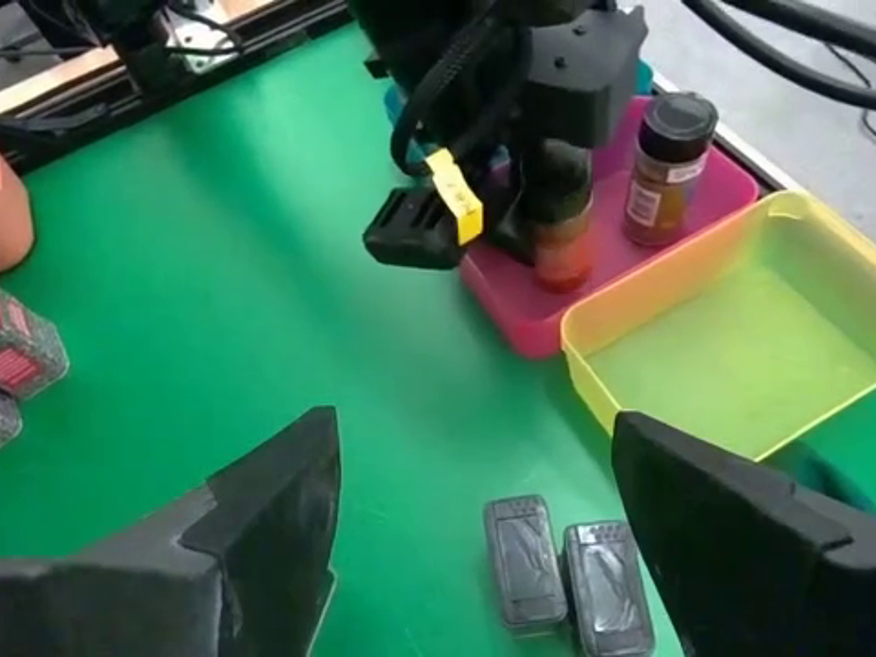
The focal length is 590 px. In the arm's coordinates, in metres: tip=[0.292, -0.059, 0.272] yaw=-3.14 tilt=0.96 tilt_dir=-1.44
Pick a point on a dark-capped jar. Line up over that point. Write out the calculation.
Dark-capped jar: pixel (563, 227)
Going straight down, the gripper lands at: (523, 605)
Error right in the picture ≈ 0.041 m
Error up in the picture ≈ 0.207 m
Picture right, in the arm's axes = (cos(yaw), sin(yaw)) = (cos(-3.14), sin(-3.14)) = (-1.000, -0.002)
Picture up, in the arm's axes = (-sin(yaw), cos(yaw)) = (0.002, -1.000)
Move = error right × picture right + error up × picture up = 0.041 × (-1.000, -0.002) + 0.207 × (0.002, -1.000) = (-0.041, -0.207) m
Target = tip + move = (0.292, -0.059) + (-0.041, -0.207) = (0.251, -0.266) m
Length of the move = √((-0.041)² + (-0.207)²) = 0.211 m
Lined up already (within 0.02 m)? 0.211 ≥ 0.02, so no
